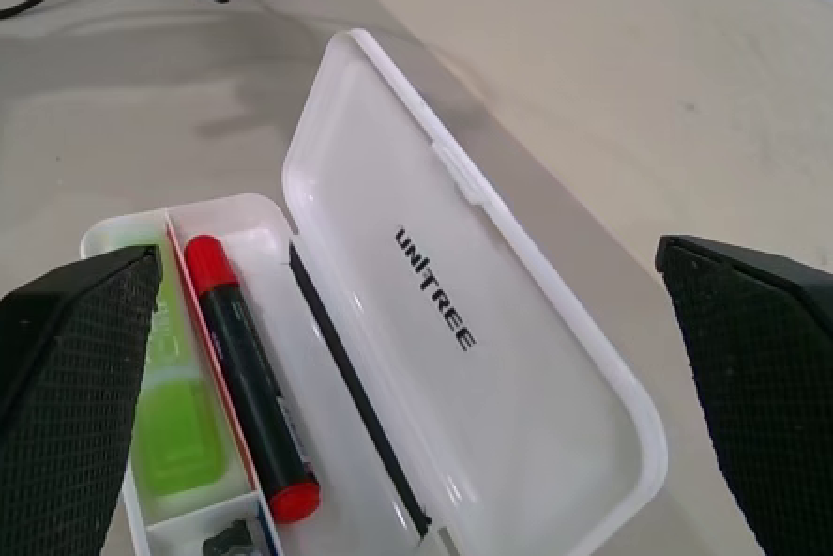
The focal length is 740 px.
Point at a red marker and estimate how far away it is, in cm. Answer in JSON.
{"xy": [282, 464], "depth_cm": 24.6}
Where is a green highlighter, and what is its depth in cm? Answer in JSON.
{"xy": [179, 455], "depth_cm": 25.2}
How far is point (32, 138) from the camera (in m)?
0.383
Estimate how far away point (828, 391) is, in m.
0.067
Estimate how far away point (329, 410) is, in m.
0.276
